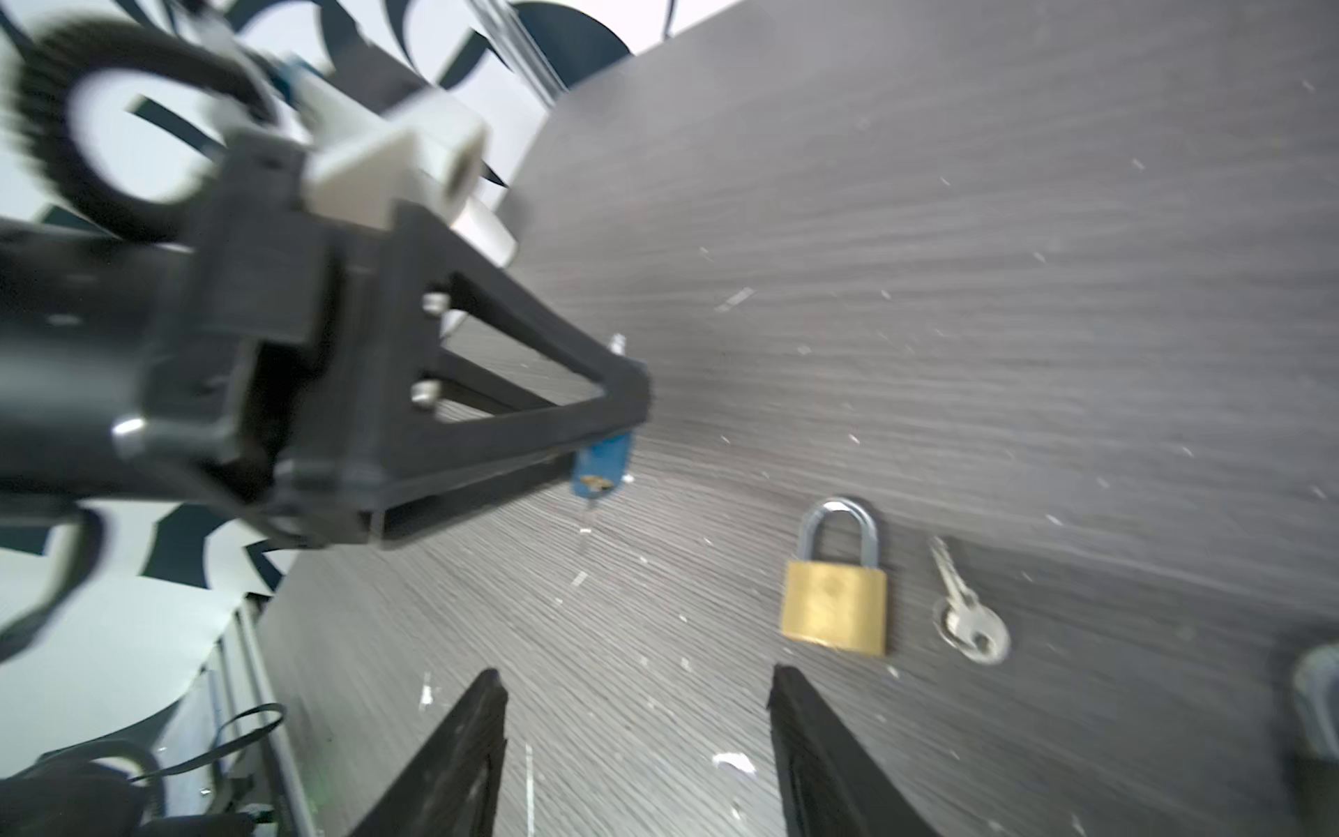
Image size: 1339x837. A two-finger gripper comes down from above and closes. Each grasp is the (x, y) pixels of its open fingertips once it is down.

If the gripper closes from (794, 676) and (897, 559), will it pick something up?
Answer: Yes

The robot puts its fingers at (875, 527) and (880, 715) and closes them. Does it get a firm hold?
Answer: Yes

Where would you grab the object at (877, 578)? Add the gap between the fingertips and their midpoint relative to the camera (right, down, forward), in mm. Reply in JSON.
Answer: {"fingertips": [[832, 686], [840, 538]], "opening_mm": 49, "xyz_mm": [73, 64, 173]}

